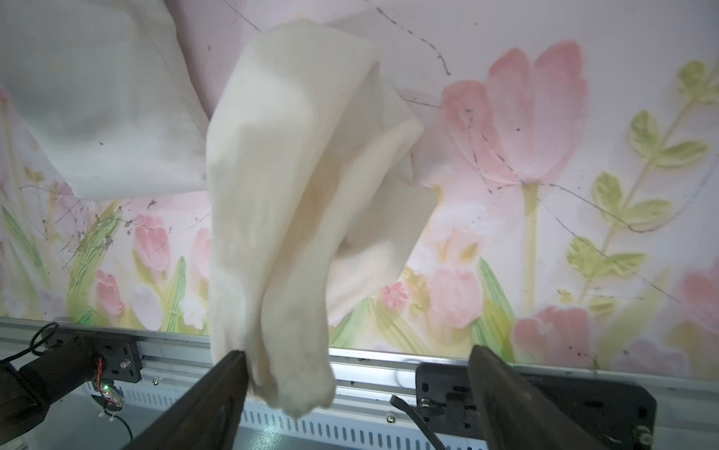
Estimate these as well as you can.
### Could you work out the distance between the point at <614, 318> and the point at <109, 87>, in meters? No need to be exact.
0.45 m

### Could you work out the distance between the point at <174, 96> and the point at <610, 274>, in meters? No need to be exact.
0.40 m

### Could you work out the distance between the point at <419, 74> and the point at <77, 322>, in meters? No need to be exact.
0.60 m

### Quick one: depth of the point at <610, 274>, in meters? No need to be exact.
0.21 m

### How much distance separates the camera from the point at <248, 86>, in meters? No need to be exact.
0.11 m

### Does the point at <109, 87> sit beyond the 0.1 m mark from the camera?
Yes

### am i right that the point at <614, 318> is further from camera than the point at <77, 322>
No

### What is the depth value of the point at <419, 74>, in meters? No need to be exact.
0.21 m

